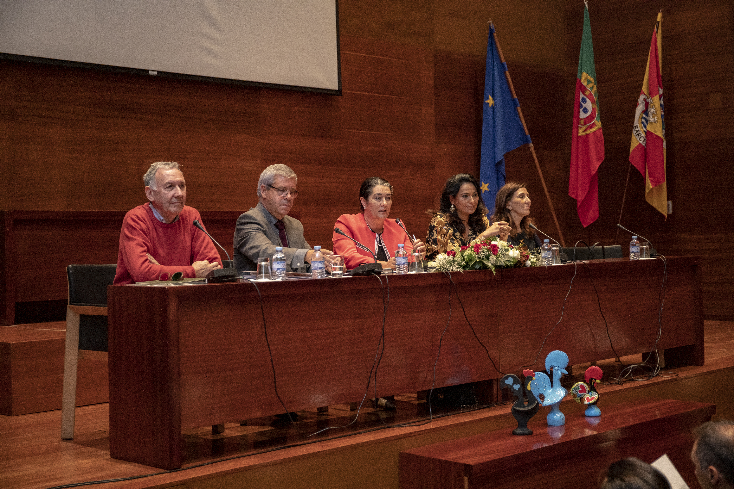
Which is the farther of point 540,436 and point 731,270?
point 731,270

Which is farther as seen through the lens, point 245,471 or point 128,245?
point 128,245

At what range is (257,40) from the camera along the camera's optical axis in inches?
210

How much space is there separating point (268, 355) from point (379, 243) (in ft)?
4.04

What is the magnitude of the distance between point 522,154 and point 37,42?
4419mm

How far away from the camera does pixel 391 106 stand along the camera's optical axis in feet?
20.6

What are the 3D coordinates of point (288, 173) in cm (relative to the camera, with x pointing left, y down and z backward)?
(34, -31, -335)

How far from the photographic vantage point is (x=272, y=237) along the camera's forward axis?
11.1 feet

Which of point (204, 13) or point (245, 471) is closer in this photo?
point (245, 471)

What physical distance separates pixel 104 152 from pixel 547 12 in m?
4.68

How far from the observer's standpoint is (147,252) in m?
2.96

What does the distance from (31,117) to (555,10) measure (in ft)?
16.9

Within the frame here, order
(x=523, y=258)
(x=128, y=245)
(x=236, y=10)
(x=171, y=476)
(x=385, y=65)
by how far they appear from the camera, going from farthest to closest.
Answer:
(x=385, y=65), (x=236, y=10), (x=523, y=258), (x=128, y=245), (x=171, y=476)

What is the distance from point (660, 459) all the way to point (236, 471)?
126cm

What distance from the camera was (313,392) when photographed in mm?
2787

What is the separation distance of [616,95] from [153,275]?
18.0 ft

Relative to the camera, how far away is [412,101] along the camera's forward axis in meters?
6.41

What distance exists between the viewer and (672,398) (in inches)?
156

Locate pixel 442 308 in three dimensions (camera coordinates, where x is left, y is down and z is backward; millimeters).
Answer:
(-320, 269, -3209)

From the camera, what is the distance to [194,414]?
248 cm

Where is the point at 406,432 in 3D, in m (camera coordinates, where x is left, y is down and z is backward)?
(-0.15, 0.71, -2.86)

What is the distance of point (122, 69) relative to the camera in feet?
15.6

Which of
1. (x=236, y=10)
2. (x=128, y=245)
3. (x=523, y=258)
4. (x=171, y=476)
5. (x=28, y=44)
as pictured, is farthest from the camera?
(x=236, y=10)
